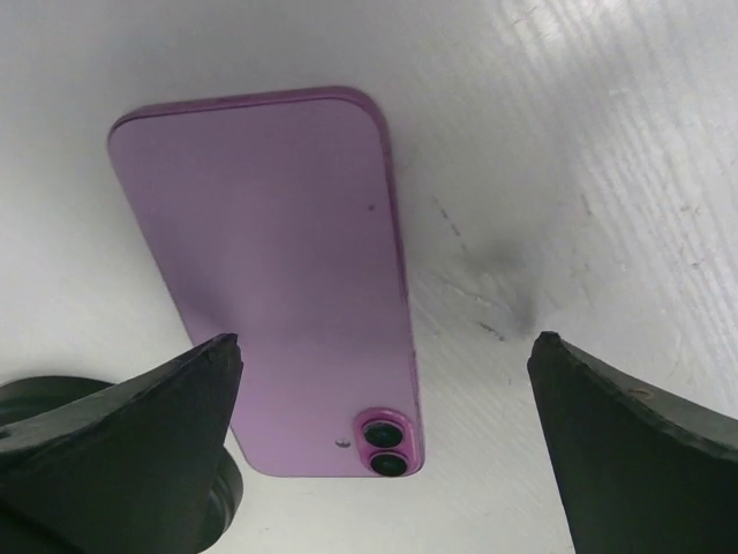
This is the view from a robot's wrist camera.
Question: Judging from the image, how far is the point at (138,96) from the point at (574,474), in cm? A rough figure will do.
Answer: Best guess: 14 cm.

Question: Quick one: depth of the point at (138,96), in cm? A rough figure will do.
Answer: Estimated at 12 cm.

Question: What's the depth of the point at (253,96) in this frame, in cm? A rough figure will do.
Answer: The point at (253,96) sits about 12 cm away.

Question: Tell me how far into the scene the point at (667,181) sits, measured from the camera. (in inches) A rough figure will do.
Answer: Somewhere near 5 in.

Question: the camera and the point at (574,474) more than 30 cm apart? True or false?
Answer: false

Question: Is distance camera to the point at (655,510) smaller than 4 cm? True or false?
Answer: false

